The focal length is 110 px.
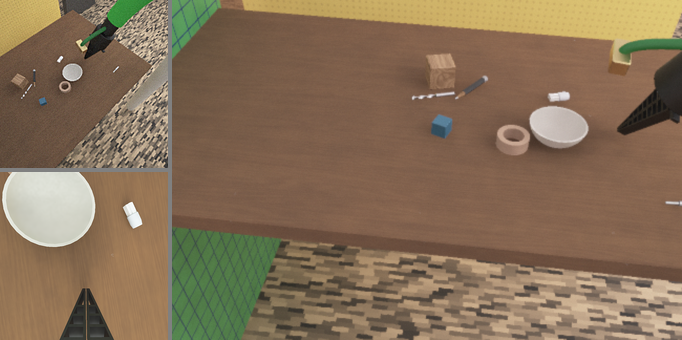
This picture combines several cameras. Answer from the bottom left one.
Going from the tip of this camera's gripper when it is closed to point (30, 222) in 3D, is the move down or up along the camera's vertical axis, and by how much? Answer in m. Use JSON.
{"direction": "up", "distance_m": 0.082}

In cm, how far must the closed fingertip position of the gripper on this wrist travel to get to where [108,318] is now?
5.2

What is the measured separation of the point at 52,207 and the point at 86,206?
0.041 metres

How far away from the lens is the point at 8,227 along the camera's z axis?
123 millimetres

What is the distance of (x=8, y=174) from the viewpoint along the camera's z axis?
124mm

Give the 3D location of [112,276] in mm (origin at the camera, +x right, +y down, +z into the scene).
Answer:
(39, 28, 148)

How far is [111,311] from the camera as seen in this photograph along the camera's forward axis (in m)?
0.146

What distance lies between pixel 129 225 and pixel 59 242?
0.350 feet

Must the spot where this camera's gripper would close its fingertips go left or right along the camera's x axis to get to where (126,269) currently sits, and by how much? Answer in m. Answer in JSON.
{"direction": "right", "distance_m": 0.057}

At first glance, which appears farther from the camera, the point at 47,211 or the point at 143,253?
the point at 143,253

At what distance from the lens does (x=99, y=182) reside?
5.80 inches

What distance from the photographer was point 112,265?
0.148 m

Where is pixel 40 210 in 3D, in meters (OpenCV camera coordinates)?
(-0.052, -0.053, 0.127)

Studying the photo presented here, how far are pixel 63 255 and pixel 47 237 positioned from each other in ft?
0.097

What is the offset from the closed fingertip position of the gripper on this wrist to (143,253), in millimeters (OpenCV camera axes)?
(86, -49, 29)

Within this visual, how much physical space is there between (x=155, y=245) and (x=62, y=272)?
14.3 centimetres

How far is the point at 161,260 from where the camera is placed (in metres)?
0.165

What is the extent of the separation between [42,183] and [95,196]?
67 millimetres

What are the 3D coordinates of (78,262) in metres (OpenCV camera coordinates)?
(-0.008, 0.009, 0.138)

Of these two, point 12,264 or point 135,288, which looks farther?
point 135,288

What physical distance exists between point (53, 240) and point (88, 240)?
0.047m

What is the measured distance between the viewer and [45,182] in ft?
0.395

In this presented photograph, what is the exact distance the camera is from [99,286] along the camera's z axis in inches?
5.65

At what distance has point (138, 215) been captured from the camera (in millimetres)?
143
